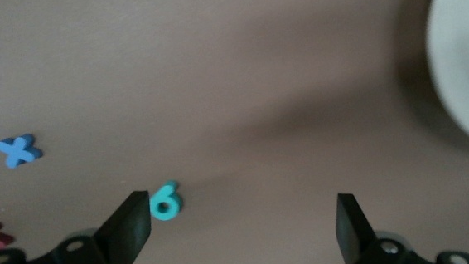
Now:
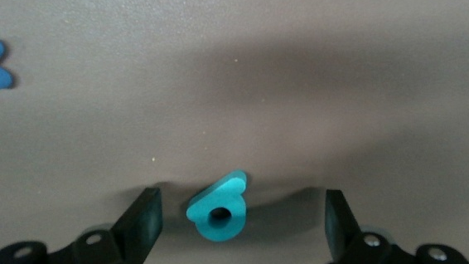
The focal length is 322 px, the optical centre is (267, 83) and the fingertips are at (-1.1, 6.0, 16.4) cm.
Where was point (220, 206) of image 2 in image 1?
[162, 201]
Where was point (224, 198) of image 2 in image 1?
[163, 196]
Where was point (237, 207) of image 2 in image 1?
[172, 201]
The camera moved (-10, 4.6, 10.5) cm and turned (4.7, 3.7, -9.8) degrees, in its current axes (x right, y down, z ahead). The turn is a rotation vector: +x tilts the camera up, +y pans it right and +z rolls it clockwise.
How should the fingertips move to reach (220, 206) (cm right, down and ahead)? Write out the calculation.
Same point in image 1: (162, 201)
Lens distortion: small
Corrected for the turn = (162, 201) rotated by (-4.7, -3.7, 9.8) degrees = (112, 212)
Shift in x = 112 − 220 = -108 px
Pixels from centre = 112 − 267 = -155 px
Depth = (focal length × move right − pixels from centre × move ahead) / shift = (322 × (-10) − (-155) × 10.5) / (-108) = (-3220 − (-1627.5)) / (-108) = -1592.5 / (-108) = 14.7 cm
Right of the camera = (x − centre x) × depth / focal length = (220 − 267) × 14.7 / 322 = -2.1 cm
Down from the camera = (y − centre y) × depth / focal length = (206 − 83) × 14.7 / 322 = 5.6 cm
From the fingertips = (right, down, depth) − fingertips = (-2.1, 5.6, 14.7) − (-1.1, 6.0, 16.4) = (-1.0, -0.4, -1.7) cm
Between the fingers? yes
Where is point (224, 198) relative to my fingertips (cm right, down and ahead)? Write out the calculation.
Same point in image 1: (163, 196)
Lens distortion: small
Corrected for the turn = (163, 196) rotated by (-4.7, -3.7, 9.8) degrees = (115, 207)
Shift in x = 115 − 224 = -109 px
Pixels from centre = 115 − 267 = -152 px
Depth = (focal length × move right − pixels from centre × move ahead) / shift = (322 × (-10) − (-152) × 10.5) / (-109) = (-3220 − (-1596)) / (-109) = -1624 / (-109) = 14.9 cm
Right of the camera = (x − centre x) × depth / focal length = (224 − 267) × 14.9 / 322 = -2.0 cm
Down from the camera = (y − centre y) × depth / focal length = (198 − 83) × 14.9 / 322 = 5.3 cm
From the fingertips = (right, down, depth) − fingertips = (-2.0, 5.3, 14.9) − (-1.1, 6.0, 16.4) = (-0.9, -0.7, -1.5) cm
Between the fingers? yes
